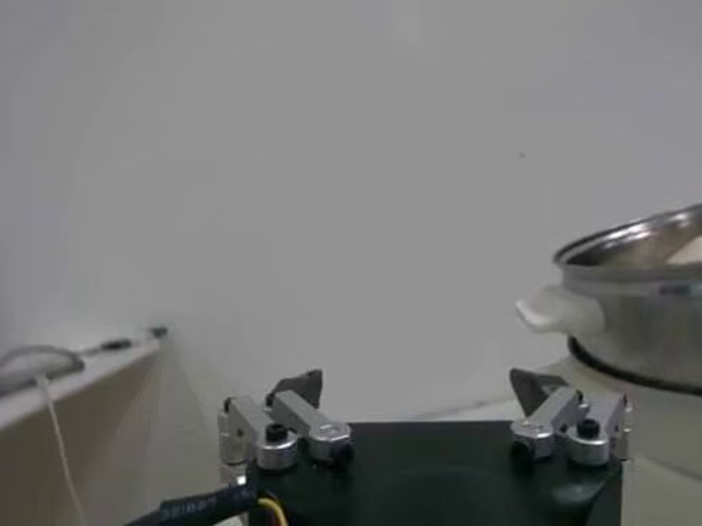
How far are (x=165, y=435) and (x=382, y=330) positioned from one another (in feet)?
1.181

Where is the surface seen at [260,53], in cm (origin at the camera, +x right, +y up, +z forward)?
(-11.9, 28.1, 64.3)

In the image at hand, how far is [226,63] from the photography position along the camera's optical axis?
0.652 metres

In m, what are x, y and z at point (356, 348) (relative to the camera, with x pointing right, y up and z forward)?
(0.009, -0.120, 0.664)

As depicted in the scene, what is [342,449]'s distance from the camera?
0.154m

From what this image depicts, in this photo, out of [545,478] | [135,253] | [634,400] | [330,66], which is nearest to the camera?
[545,478]

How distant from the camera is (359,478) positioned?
0.470 ft

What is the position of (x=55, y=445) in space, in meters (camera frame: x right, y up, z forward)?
(-0.442, -0.273, 0.739)

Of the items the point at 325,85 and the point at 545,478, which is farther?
the point at 325,85

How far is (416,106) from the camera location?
2.032 feet

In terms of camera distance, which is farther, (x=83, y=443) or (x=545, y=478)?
(x=83, y=443)

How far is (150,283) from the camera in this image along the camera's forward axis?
27.48 inches

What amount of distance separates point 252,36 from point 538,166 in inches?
16.53

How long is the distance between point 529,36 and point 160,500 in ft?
2.749

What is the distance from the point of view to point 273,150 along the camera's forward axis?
0.655 m

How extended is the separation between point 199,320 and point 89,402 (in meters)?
0.212

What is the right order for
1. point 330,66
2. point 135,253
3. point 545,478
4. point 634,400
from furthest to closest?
point 135,253 > point 330,66 > point 634,400 > point 545,478

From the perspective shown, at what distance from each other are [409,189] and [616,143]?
28.0 cm

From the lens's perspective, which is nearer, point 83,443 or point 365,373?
point 365,373

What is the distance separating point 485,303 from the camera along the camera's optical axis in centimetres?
63.3

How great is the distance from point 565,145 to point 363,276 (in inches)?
12.67

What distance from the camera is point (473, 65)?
23.64 inches

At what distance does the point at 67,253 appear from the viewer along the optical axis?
71.2 centimetres
